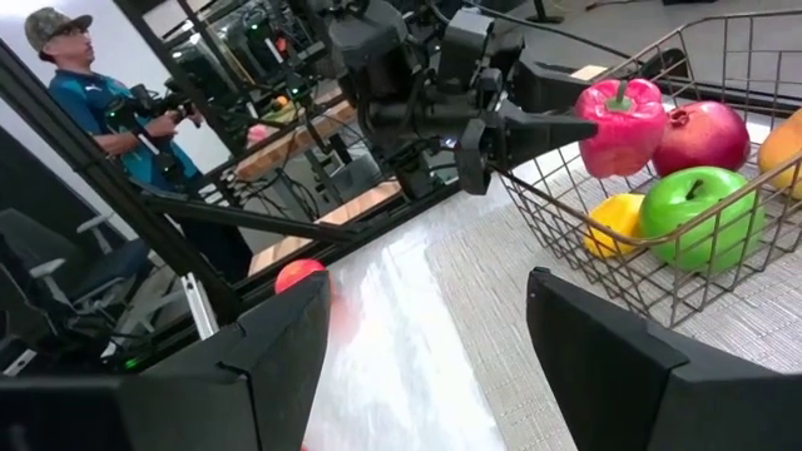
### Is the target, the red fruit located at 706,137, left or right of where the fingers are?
right

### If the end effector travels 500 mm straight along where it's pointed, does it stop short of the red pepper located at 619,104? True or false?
False

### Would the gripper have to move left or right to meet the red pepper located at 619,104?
right

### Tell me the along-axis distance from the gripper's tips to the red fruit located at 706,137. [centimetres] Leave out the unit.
26.9

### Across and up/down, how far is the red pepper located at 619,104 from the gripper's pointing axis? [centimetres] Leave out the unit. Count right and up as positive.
16.9, 2.9

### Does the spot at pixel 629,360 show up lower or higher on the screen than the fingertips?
Lower

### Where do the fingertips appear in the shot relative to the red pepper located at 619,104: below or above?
Below

